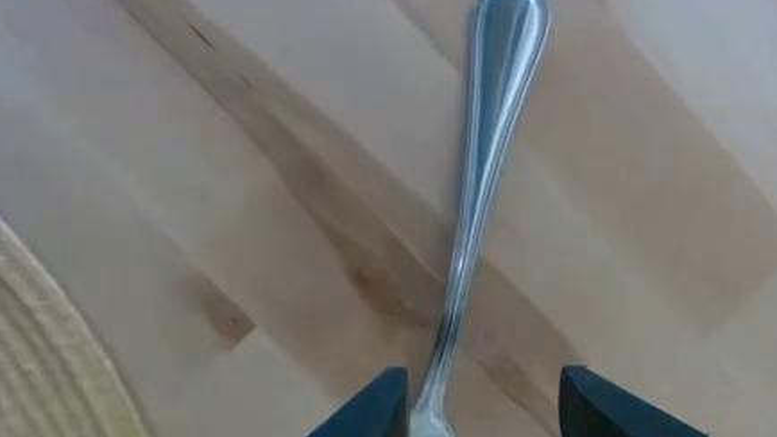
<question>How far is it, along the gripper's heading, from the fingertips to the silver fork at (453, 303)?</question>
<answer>2.2 inches</answer>
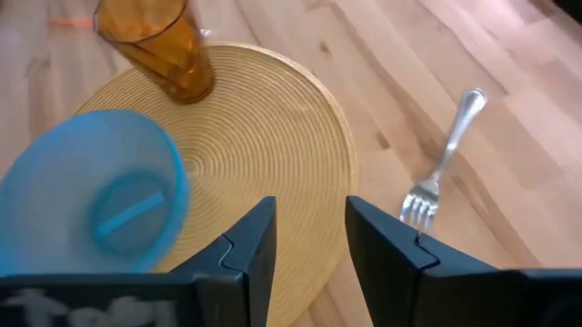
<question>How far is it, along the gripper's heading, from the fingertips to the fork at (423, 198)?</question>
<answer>6.2 inches</answer>
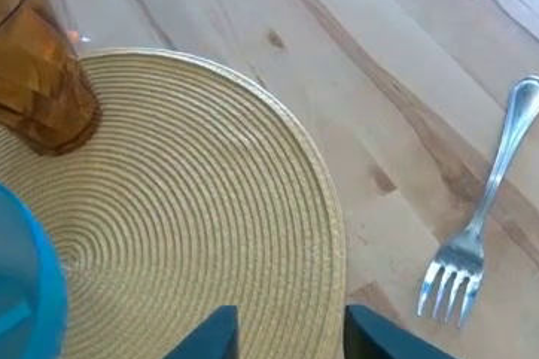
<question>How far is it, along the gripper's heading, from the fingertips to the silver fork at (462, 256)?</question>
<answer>6.4 inches</answer>
